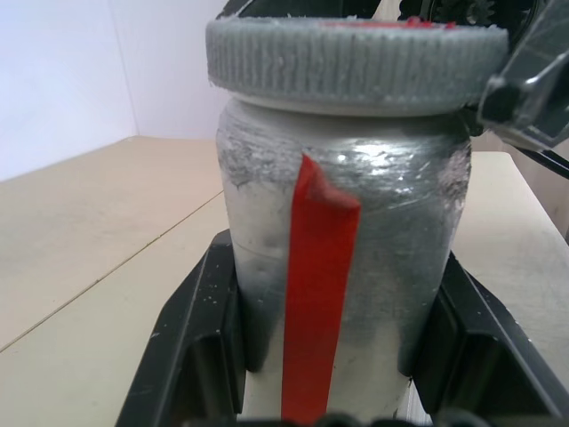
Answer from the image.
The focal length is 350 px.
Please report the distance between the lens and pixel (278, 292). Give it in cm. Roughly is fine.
About 6 cm from the camera.
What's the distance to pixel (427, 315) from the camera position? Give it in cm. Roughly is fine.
Roughly 7 cm from the viewpoint.
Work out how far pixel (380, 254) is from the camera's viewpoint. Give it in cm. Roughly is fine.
About 6 cm from the camera.
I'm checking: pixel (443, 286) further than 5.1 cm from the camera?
Yes.
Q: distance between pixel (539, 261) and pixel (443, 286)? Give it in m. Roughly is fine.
roughly 0.31 m
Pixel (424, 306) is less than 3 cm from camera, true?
No.
